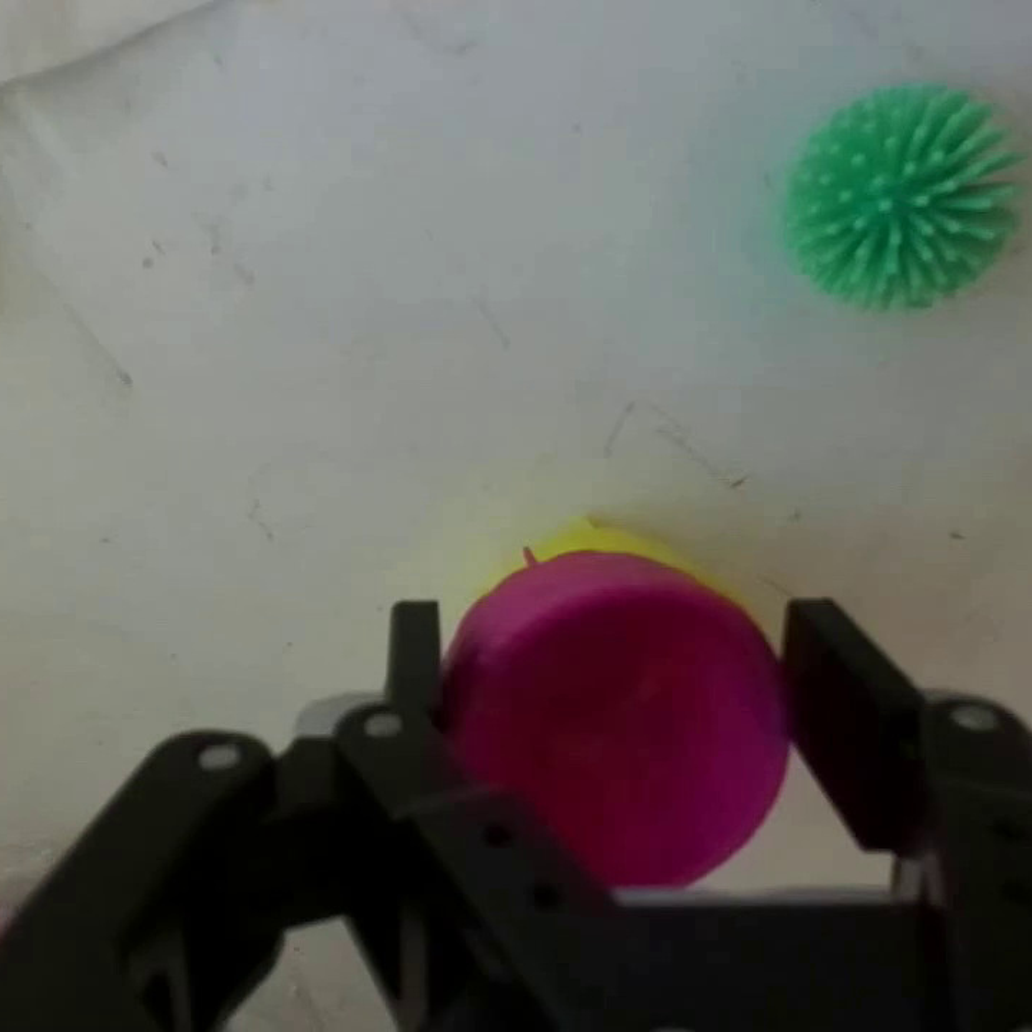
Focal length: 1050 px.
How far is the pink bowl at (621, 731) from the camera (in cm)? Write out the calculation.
Physical span ≈ 6.3 cm
Edge pixels: (486, 592), (764, 821)
Apparent span = √((764 - 486)² + (821 - 592)²) = 360 px
Depth = focal length × physical span / apparent span = 1050 × 6.3 / 360 = 18.4 cm
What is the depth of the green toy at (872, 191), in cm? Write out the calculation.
Physical span ≈ 4.0 cm
Edge pixels: (785, 179), (1016, 212)
Apparent span = √((1016 - 785)² + (212 - 179)²) = 233 px
Depth = focal length × physical span / apparent span = 1050 × 4.0 / 233 = 18.0 cm
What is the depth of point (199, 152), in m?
0.186
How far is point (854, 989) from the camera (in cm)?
8.5
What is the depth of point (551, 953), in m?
0.080
